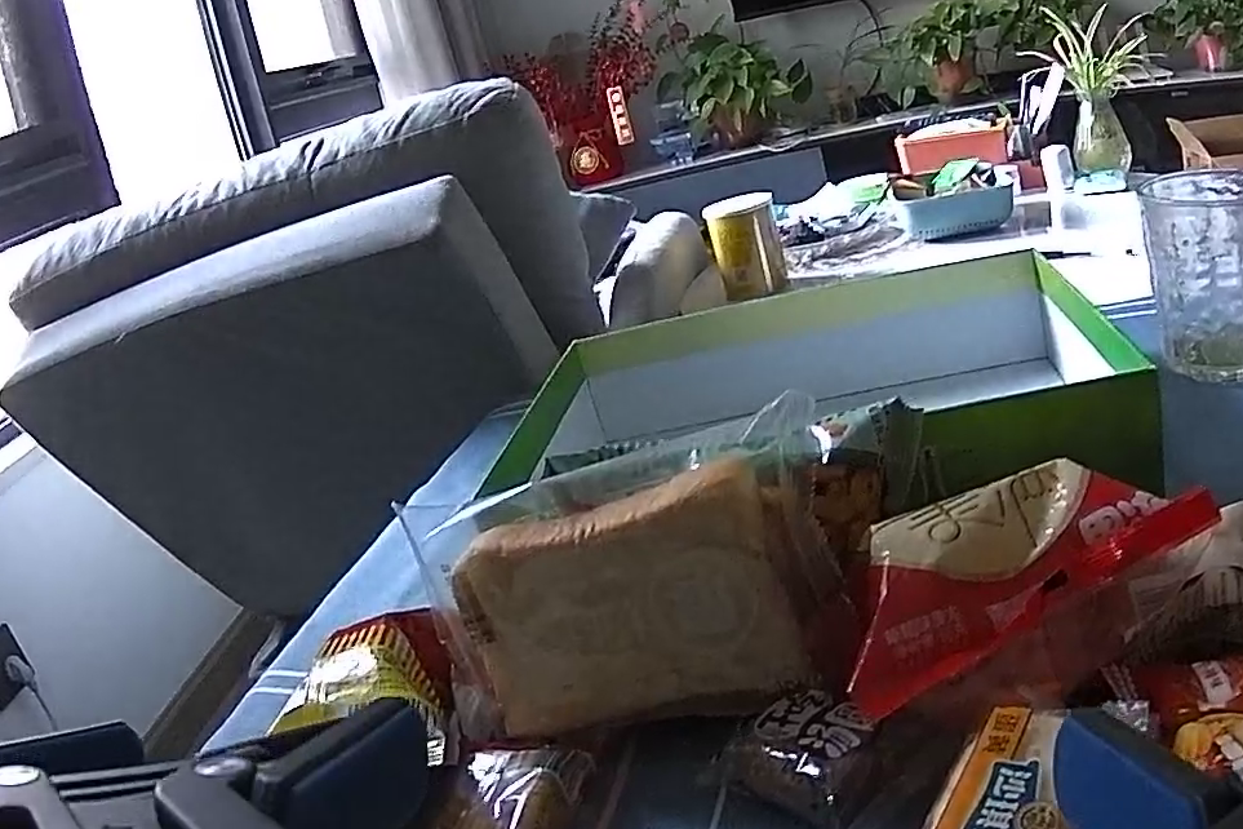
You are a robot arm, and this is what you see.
Question: Which way, closer to the camera or farther from it, must the bread slice be carried to arrive at the green box near (x=1013, y=319)?
Answer: Farther

Question: Versus the green box near (x=1013, y=319), is the bread slice further right or further left in the image?
Answer: Left

Question: Would a finger opening of 3 cm be wide enough for the bread slice? Answer yes or no.
Answer: No

Question: Which vertical direction in the image is the bread slice from the green box near (x=1013, y=319)? Answer up or down.
Answer: Down

